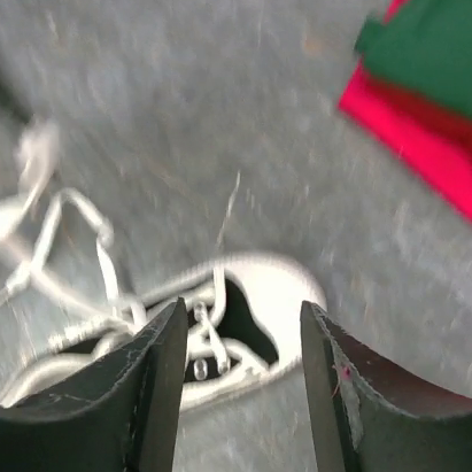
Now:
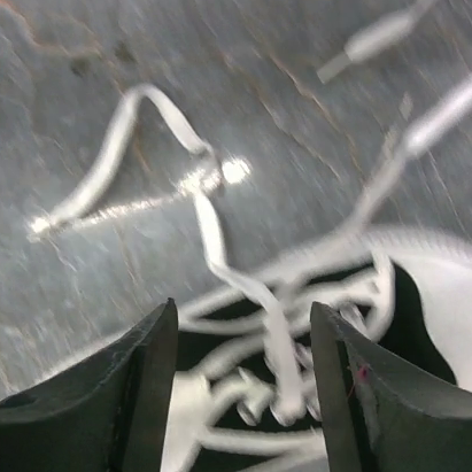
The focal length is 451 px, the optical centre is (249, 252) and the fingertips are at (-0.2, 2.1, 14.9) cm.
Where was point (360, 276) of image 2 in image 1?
[205, 285]
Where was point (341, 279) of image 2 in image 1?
[194, 288]
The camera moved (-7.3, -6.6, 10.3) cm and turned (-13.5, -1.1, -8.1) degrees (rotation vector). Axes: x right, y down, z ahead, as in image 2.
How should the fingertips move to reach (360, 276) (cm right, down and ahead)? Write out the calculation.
Match in image 1: (205, 285)
Lens distortion: small
Without the rotation = (205, 285) rotated by (13.5, 1.1, 8.1) degrees = (217, 172)
Shift in x = 217 - 360 = -143 px
Pixels from centre = 217 - 249 = -32 px
Depth = (focal length × move right - pixels from centre × move ahead) / shift = (451 × (-7.3) - (-32) × 10.3) / (-143) = (-3292.3 - (-329.6)) / (-143) = -2962.7 / (-143) = 20.7 cm
Right of the camera = (x - centre x) × depth / focal length = (360 - 249) × 20.7 / 451 = 5.1 cm
Down from the camera = (y - centre y) × depth / focal length = (276 - 252) × 20.7 / 451 = 1.1 cm
From the fingertips = (right, down, depth) - fingertips = (5.1, 1.1, 20.7) - (-0.2, 2.1, 14.9) = (5.3, -1.0, 5.8) cm
If I closed now, would that point be between the fingertips? no
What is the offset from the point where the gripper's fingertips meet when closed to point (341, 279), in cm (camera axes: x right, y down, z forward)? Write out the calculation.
Match in image 1: (194, 288)
Lens distortion: small
Without the rotation = (194, 288) rotated by (13.5, 1.1, 8.1) degrees = (205, 174)
Shift in x = 205 - 341 = -136 px
Pixels from centre = 205 - 249 = -44 px
Depth = (focal length × move right - pixels from centre × move ahead) / shift = (451 × (-7.3) - (-44) × 10.3) / (-136) = (-3292.3 - (-453.2)) / (-136) = -2839.1 / (-136) = 20.9 cm
Right of the camera = (x - centre x) × depth / focal length = (341 - 249) × 20.9 / 451 = 4.3 cm
Down from the camera = (y - centre y) × depth / focal length = (279 - 252) × 20.9 / 451 = 1.3 cm
From the fingertips = (right, down, depth) - fingertips = (4.3, 1.3, 20.9) - (-0.2, 2.1, 14.9) = (4.5, -0.8, 6.0) cm
If I closed now, would that point be between the fingertips? no
